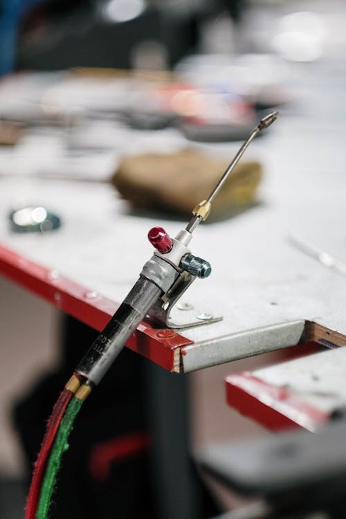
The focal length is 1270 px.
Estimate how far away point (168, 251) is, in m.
0.796
